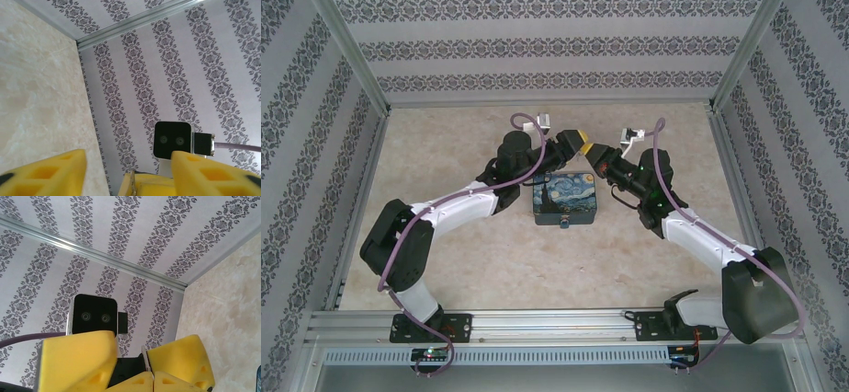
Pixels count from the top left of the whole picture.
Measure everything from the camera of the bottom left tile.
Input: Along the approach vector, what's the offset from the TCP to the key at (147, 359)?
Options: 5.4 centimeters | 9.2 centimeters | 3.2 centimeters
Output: 5.4 centimeters
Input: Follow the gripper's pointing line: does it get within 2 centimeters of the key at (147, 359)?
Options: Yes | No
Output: No
